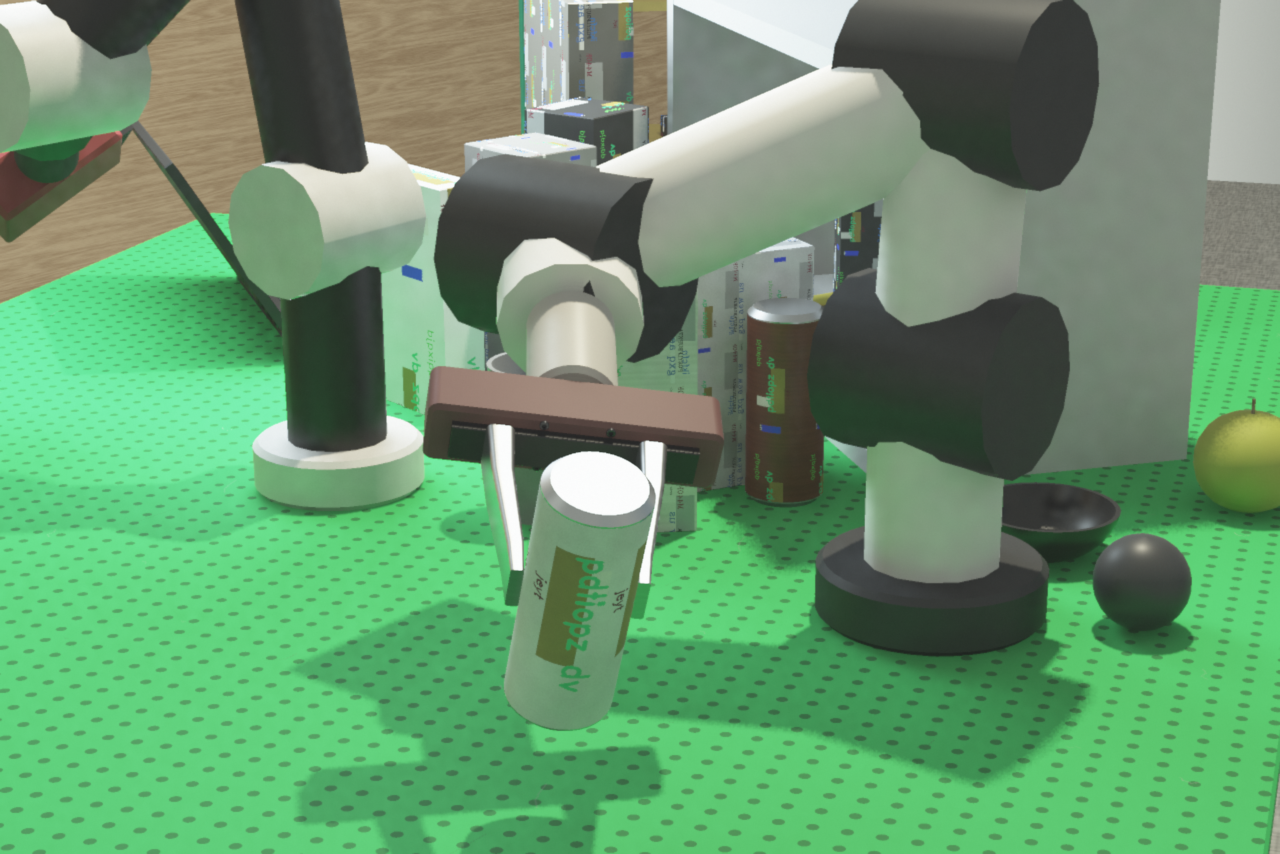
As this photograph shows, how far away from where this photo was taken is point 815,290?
201.0cm

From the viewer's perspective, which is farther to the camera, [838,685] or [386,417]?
[386,417]

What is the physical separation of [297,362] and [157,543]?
15.4cm

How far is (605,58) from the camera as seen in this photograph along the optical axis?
6.096 ft

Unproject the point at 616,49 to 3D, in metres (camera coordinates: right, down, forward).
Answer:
(-0.019, -0.311, 1.858)

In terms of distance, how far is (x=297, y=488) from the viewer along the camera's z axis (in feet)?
4.960

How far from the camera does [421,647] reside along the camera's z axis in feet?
4.260

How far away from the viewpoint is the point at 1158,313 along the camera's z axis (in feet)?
5.162

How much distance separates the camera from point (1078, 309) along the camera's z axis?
1556mm

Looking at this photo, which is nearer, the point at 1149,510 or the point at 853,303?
the point at 853,303

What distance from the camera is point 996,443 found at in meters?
1.249

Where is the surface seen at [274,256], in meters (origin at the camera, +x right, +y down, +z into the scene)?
(-0.240, -0.112, 1.481)

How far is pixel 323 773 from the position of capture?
1.147 m

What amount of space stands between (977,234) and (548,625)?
0.364 metres

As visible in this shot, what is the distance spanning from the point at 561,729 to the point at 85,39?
1.980ft

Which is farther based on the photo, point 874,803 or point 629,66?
point 629,66

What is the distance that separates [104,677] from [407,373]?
1.682 feet
